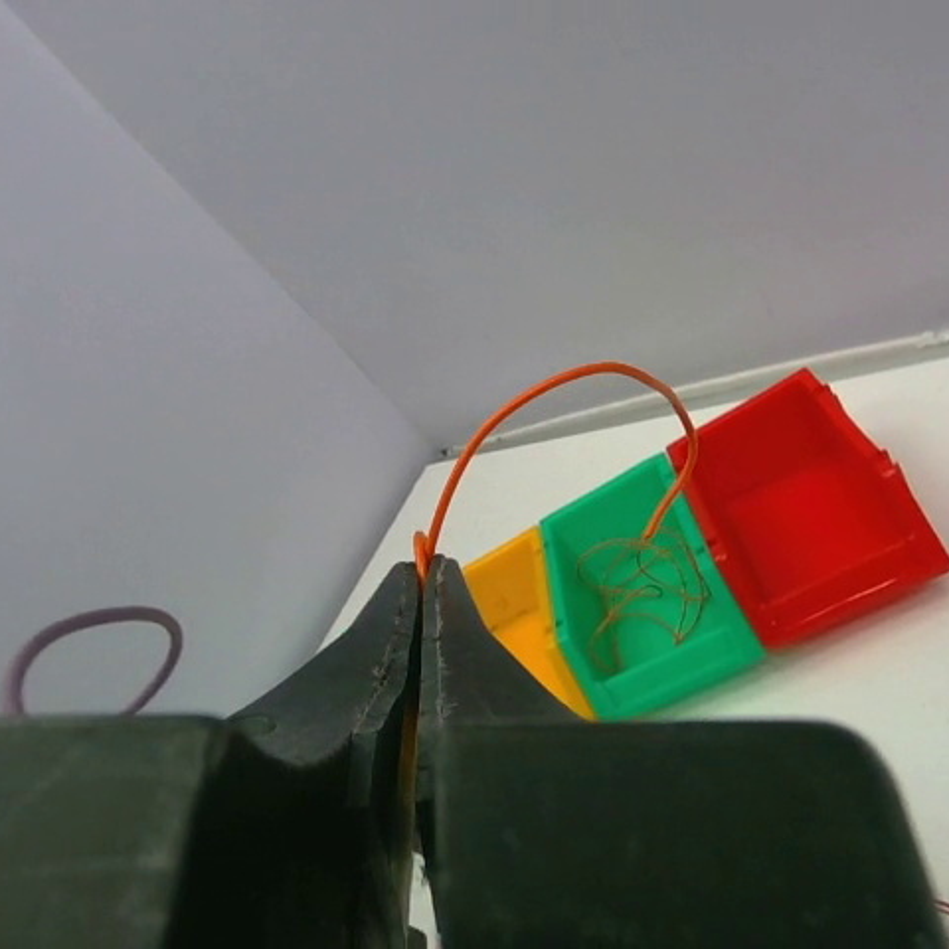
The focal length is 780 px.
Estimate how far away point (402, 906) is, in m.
0.072
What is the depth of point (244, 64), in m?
0.725
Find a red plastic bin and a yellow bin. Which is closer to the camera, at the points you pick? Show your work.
Red plastic bin: at (817, 532), depth: about 55.7 cm
Yellow bin: at (511, 578), depth: about 67.8 cm
Compare the depths: 55.7 < 67.8
Closer: red plastic bin
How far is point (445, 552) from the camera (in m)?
0.875
